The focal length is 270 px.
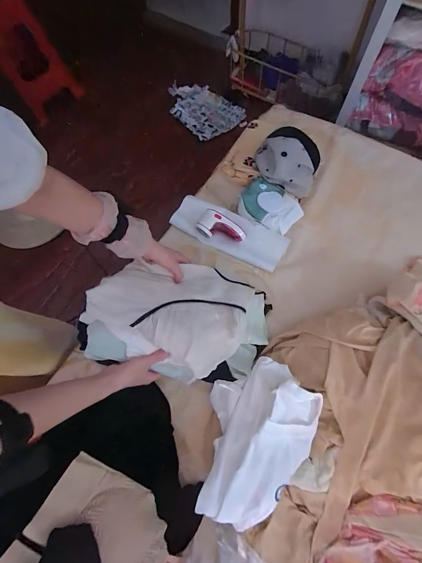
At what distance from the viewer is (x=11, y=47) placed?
1274mm

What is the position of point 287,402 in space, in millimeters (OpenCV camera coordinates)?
(141, 216, 493)

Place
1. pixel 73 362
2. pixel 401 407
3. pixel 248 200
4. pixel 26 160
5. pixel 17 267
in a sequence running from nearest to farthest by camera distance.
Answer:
pixel 26 160, pixel 401 407, pixel 73 362, pixel 248 200, pixel 17 267

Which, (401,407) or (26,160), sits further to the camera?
(401,407)

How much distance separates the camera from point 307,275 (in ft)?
2.427

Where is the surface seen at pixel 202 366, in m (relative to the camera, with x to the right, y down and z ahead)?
(-0.012, 0.164, 0.552)

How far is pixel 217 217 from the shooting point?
73.9cm

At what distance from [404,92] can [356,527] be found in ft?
5.130

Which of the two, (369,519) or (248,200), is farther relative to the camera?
(248,200)

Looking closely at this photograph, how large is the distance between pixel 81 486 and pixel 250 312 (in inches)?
16.57

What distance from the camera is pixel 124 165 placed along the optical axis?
1.538 m

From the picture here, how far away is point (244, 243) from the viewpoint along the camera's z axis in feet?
2.461

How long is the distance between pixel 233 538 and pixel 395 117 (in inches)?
66.47

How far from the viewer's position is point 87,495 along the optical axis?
473 mm

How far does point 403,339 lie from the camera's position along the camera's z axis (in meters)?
0.497

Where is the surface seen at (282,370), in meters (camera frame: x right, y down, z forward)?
(0.152, 0.180, 0.562)

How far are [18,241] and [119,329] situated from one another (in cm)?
103.1

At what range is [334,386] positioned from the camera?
52.8cm

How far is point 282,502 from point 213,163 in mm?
1494

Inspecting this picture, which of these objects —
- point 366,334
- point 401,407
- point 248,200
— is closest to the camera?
point 401,407

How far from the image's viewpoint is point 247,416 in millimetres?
531

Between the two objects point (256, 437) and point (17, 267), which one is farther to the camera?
point (17, 267)

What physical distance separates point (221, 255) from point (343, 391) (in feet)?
1.448
